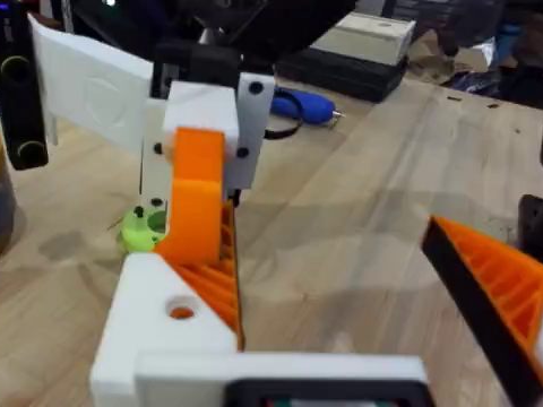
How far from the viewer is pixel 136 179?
0.501 meters

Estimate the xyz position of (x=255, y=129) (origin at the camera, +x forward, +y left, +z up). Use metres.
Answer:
(0.234, 0.010, 0.042)

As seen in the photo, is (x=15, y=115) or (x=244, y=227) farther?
(x=244, y=227)

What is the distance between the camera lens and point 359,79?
0.786 m

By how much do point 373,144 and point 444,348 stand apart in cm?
36.8

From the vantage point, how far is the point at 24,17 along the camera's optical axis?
0.250 meters

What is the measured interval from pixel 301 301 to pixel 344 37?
0.604m

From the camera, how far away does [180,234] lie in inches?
6.03

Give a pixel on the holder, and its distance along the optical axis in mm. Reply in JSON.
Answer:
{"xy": [137, 235], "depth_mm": 389}

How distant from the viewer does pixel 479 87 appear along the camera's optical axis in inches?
54.22

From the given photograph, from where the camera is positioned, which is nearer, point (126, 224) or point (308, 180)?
point (126, 224)

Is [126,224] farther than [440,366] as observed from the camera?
Yes

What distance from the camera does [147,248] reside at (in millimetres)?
377

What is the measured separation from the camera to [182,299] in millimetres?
123

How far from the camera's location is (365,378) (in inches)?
4.03

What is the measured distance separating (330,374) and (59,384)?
260mm

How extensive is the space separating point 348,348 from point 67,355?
0.223m

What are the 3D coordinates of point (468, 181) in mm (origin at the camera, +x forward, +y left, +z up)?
(599, -272, 30)
